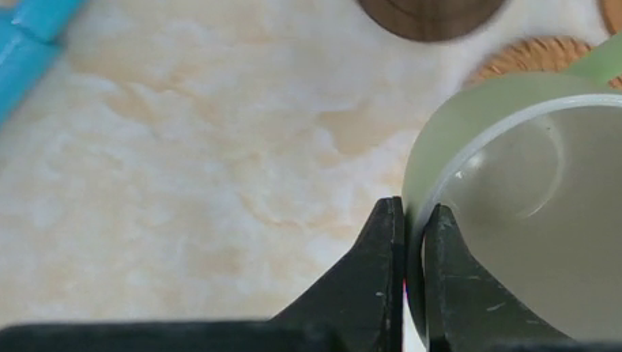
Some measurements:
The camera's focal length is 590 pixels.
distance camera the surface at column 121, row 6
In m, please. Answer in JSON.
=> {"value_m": 0.30}
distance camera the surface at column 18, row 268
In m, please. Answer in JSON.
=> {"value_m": 0.33}
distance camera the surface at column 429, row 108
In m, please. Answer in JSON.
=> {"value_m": 0.30}
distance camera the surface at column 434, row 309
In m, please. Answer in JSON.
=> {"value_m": 0.08}
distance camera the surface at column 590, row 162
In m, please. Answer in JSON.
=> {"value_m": 0.17}
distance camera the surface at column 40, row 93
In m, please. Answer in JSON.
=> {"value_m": 0.31}
